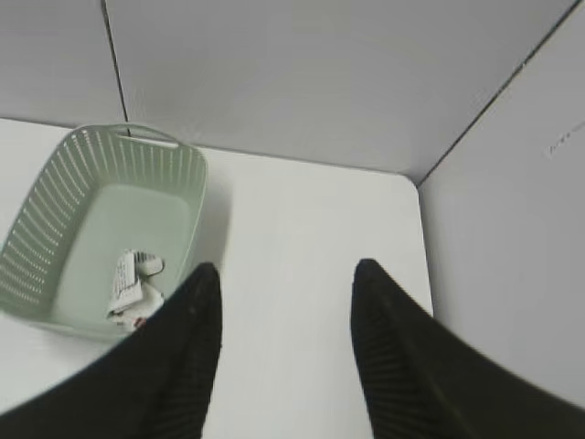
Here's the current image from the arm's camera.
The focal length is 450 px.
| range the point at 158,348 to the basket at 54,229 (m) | 0.43 |
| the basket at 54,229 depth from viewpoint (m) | 0.45 |
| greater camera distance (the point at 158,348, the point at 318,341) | point at 318,341 |
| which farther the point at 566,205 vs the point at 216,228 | point at 216,228 |
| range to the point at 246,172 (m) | 0.56 |
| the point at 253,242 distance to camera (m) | 0.52 |
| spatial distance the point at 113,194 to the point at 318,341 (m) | 0.28 |
